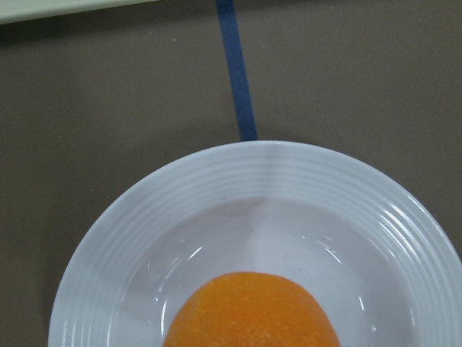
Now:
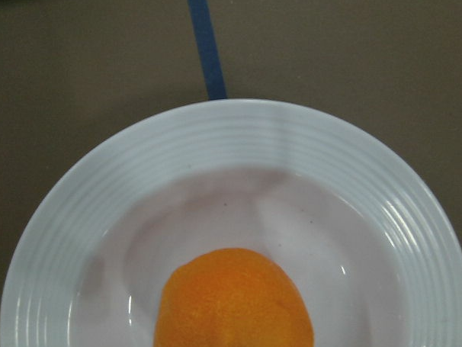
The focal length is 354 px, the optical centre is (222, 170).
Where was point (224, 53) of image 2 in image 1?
[255, 92]
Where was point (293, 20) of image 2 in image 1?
[318, 65]
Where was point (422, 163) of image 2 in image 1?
[433, 198]
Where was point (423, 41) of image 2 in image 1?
[437, 87]
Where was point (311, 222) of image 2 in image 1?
[328, 249]
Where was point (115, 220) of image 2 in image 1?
[155, 242]
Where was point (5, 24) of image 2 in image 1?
[61, 60]
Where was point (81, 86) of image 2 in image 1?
[126, 118]
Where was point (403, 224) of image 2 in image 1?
[413, 257]
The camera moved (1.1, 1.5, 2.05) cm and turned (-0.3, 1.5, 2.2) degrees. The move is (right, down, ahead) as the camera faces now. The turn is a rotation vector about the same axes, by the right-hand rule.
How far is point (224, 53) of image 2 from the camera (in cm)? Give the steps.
Match in image 1: (255, 92)
Lens distortion: small
With the camera's turn undone = (255, 92) rotated by (0.3, -1.5, -2.2) degrees = (243, 89)
Shift in y = 89 - 53 = 36 px
Pixels from centre = 89 - 170 = -81 px
Depth = (focal length * move down - pixels from centre * move ahead) / shift = (354 * 1.5 - (-81) * 2.05) / 36 = (531 - (-166.05)) / 36 = 697.05 / 36 = 19.4 cm
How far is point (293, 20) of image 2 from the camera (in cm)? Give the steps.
Match in image 1: (318, 65)
Lens distortion: small
With the camera's turn undone = (318, 65) rotated by (0.3, -1.5, -2.2) degrees = (304, 60)
Shift in y = 60 - 20 = 40 px
Pixels from centre = 60 - 170 = -110 px
Depth = (focal length * move down - pixels from centre * move ahead) / shift = (354 * 1.5 - (-110) * 2.05) / 40 = (531 - (-225.5)) / 40 = 756.5 / 40 = 18.9 cm
